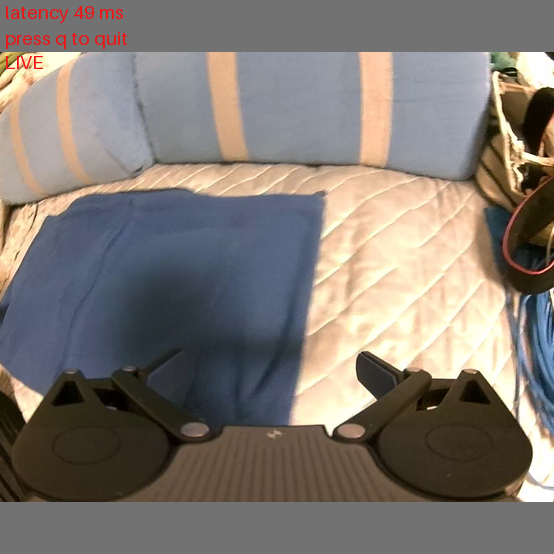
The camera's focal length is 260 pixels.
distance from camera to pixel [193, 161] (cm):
47
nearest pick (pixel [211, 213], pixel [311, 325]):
pixel [311, 325]
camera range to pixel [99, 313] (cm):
27
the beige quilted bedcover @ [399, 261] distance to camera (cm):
30
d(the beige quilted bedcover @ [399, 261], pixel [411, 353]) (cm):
11
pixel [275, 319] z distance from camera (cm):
25
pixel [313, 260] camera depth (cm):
28
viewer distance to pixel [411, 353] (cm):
25
